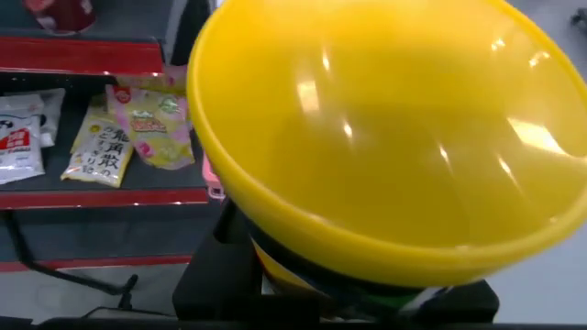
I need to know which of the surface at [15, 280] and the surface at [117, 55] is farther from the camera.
The surface at [15, 280].
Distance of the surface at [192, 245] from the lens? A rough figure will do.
1054 millimetres.
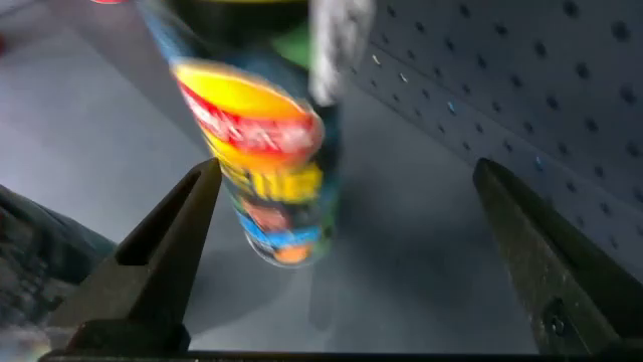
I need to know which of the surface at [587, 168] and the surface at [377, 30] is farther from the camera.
The surface at [377, 30].
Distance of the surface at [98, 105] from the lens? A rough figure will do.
295 millimetres.
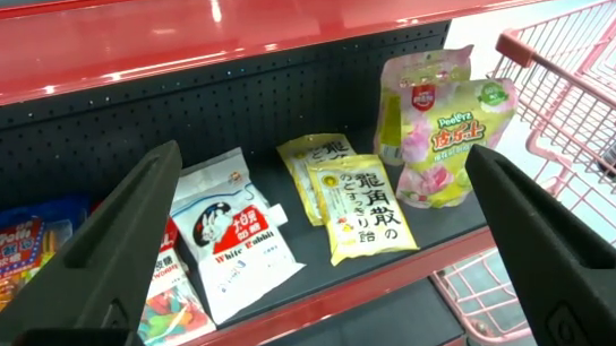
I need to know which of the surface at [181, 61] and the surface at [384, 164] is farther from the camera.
The surface at [384, 164].
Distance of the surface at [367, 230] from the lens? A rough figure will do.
548 millimetres.
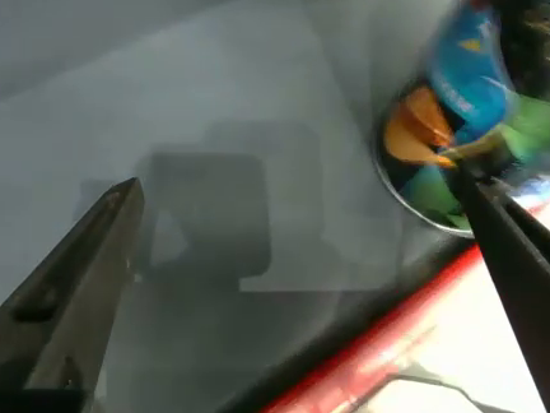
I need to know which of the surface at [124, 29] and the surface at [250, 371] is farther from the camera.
The surface at [124, 29].
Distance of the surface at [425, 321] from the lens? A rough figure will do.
153 millimetres.
